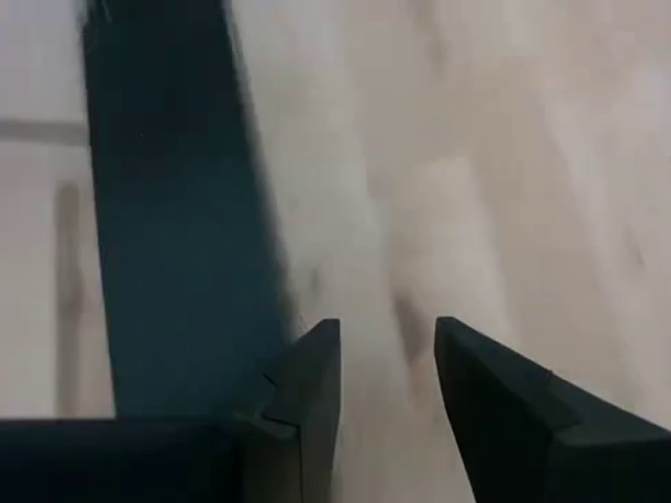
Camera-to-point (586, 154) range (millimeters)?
~212 mm.
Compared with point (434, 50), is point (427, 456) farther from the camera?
No.
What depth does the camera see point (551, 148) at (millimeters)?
~215 mm.
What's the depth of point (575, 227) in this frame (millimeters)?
~201 mm.
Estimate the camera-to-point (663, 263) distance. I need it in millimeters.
~191 mm.
